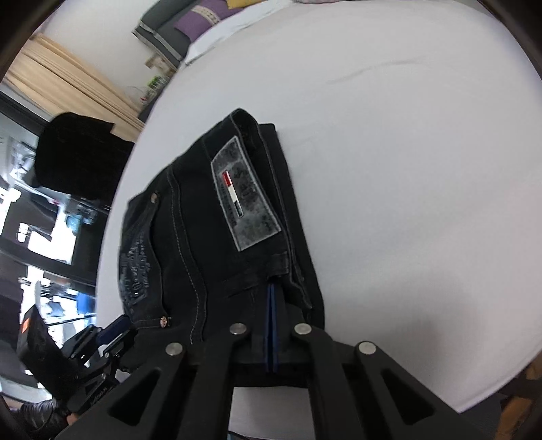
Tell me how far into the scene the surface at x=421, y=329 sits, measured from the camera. 3.5 inches.
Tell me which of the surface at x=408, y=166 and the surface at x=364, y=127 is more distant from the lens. The surface at x=364, y=127.
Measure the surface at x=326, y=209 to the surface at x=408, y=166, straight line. 3.1 inches.
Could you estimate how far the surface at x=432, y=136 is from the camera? 5.3 inches.
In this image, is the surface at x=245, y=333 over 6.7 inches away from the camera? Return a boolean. False
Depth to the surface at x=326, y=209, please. 6.2 inches.
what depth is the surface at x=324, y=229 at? 6.0 inches.
